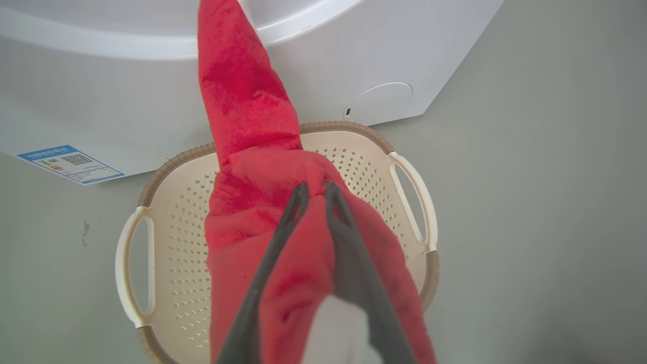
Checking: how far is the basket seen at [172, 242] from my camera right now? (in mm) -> 301
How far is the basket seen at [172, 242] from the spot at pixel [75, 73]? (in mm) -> 201
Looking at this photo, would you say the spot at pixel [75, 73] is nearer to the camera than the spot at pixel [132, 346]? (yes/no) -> Yes.
